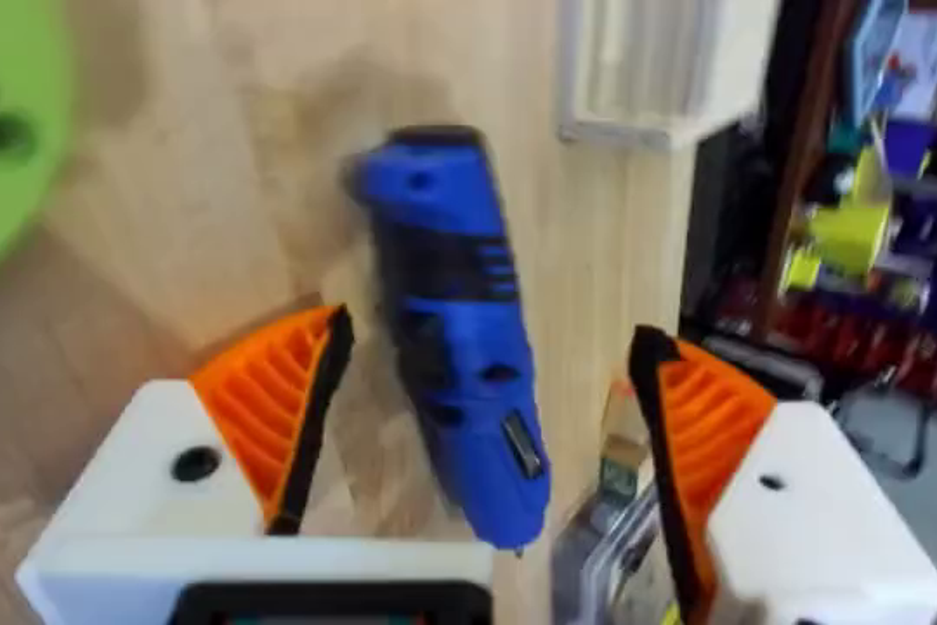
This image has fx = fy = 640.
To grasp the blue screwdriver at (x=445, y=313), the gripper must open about 5 cm.
